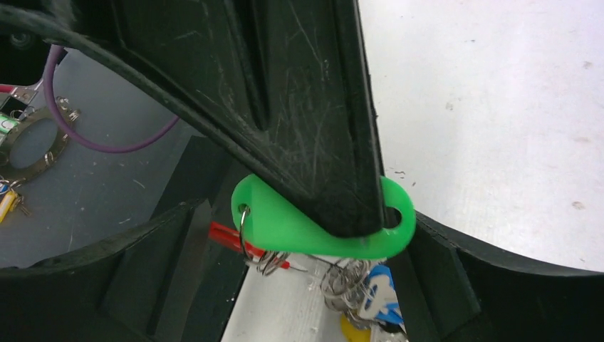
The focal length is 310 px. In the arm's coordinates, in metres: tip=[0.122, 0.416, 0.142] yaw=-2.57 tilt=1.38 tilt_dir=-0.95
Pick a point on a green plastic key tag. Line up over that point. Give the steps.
Green plastic key tag: pixel (280, 229)
Going straight down, the gripper lands at: (293, 208)
Error right in the image ≈ 0.014 m, ignoring height (the point only appears left of the landing spot because of the viewpoint)
Error up in the image ≈ -0.029 m
Image right, in the arm's axes = (cos(yaw), sin(yaw)) = (cos(-2.57), sin(-2.57)) = (-0.841, -0.541)
Image up, in the arm's axes = (-sin(yaw), cos(yaw)) = (0.541, -0.841)
Move = error right × image right + error up × image up = 0.014 × (-0.841, -0.541) + (-0.029) × (0.541, -0.841) = (-0.027, 0.017) m
Goal = tip + move = (0.122, 0.416) + (-0.027, 0.017) = (0.095, 0.433) m
Distance to move = √((-0.027)² + 0.017²) = 0.032 m
Lined up to begin with (within 0.02 m)? 0.032 ≥ 0.02, so no
